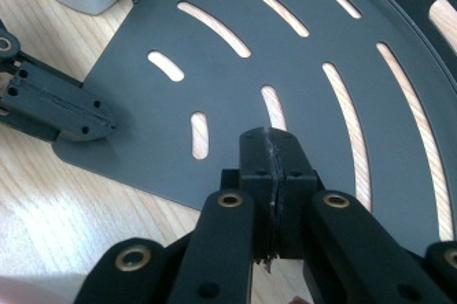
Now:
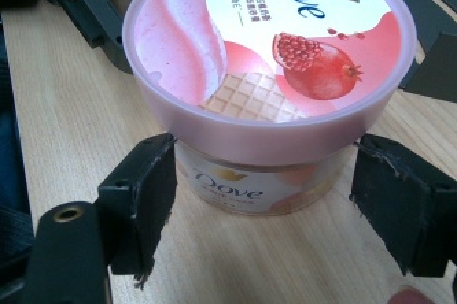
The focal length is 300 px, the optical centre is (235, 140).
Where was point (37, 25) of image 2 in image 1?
out of view
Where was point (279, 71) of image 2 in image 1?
out of view
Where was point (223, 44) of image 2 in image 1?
out of view
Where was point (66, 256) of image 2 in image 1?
on the gripper
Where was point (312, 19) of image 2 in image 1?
out of view
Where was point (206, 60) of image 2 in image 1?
out of view
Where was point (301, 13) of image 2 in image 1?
out of view
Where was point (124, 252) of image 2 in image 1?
on the gripper
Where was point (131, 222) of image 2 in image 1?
on the gripper
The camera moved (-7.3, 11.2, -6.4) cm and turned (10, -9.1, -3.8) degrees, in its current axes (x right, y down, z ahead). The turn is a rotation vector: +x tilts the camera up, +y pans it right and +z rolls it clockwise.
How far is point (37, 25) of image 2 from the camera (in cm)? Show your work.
Match in image 1: out of view, so can't triangulate
Depth ≈ 21.2 cm
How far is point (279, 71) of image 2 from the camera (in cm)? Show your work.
Match in image 1: out of view, so can't triangulate
Depth ≈ 7.5 cm
